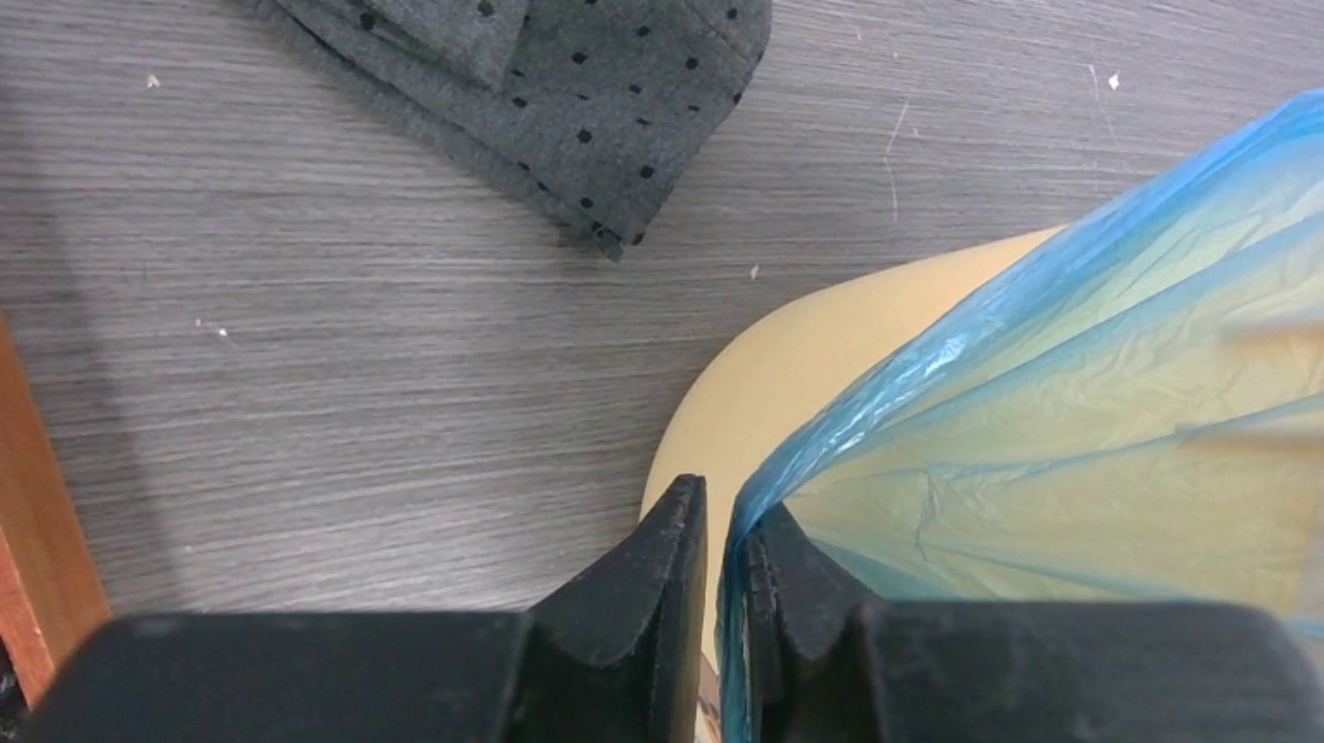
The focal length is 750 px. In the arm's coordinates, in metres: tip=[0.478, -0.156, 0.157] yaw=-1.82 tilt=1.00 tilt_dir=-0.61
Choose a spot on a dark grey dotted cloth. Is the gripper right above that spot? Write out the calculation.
Dark grey dotted cloth: pixel (567, 83)
Where the gripper would land: (542, 465)
Gap right in the picture ≈ -0.003 m
Gap up in the picture ≈ 0.123 m
Picture right, in the arm's axes = (cos(yaw), sin(yaw)) = (cos(-1.82), sin(-1.82)) = (-0.247, -0.969)
Picture up, in the arm's axes = (-sin(yaw), cos(yaw)) = (0.969, -0.247)
Move = gap right × picture right + gap up × picture up = -0.003 × (-0.247, -0.969) + 0.123 × (0.969, -0.247) = (0.120, -0.027) m
New position = tip + move = (0.478, -0.156) + (0.120, -0.027) = (0.598, -0.183) m
Distance to move = √(0.120² + (-0.027)²) = 0.123 m
Lined up (within 0.02 m)? 0.123 ≥ 0.02, so no
